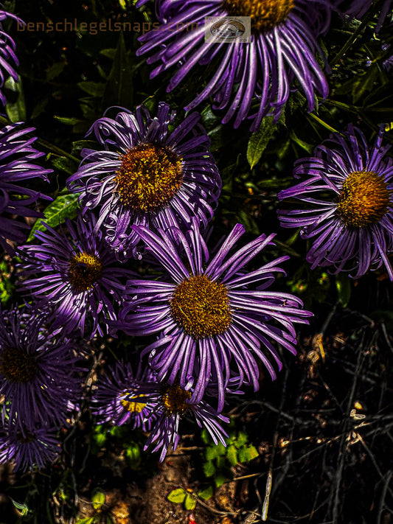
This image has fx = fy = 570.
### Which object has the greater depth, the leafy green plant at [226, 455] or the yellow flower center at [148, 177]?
leafy green plant

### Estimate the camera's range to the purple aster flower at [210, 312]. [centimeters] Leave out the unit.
14.3

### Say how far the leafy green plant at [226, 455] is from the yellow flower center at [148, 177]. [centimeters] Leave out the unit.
10.9

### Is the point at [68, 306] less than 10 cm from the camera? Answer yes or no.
No.

